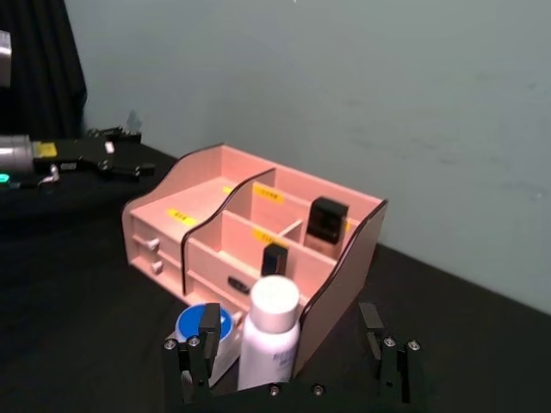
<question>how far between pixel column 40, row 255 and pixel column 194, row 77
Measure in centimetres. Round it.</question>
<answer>My estimate is 46 cm.</answer>
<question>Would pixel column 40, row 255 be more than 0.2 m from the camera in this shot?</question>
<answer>yes</answer>
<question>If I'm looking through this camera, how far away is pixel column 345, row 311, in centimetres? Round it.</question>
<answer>43 cm from the camera.</answer>
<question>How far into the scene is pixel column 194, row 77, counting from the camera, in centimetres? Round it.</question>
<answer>It's roughly 73 cm from the lens.</answer>
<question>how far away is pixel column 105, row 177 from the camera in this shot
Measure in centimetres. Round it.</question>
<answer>The depth is 47 cm.</answer>
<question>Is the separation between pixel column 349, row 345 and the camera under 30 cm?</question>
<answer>no</answer>
